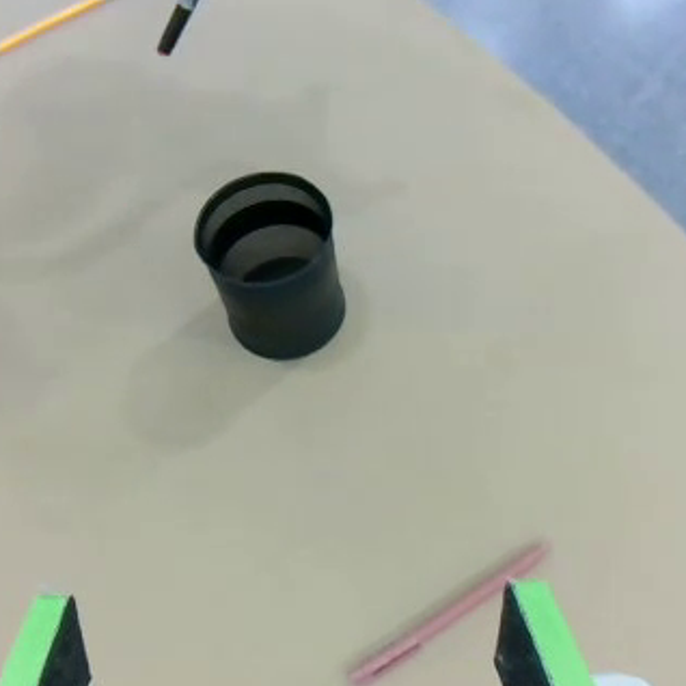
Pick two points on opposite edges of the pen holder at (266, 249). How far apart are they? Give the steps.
Actual size ~ 12.0 cm
Opposite edges: (241, 177), (315, 348)
Apparent size = sqrt((315 - 241)**2 + (348 - 177)**2) = 186 px
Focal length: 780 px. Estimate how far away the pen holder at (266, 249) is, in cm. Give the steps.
Distance from the camera = focal length * actual size / apparent size = 780 * 12.0 / 186 = 50.3 cm
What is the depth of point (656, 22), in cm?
187.9
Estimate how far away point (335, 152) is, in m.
0.592
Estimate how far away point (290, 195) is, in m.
0.475
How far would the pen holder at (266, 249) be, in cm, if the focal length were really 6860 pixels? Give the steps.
Distance from the camera = focal length * actual size / apparent size = 6860 * 12.0 / 186 = 442.6 cm
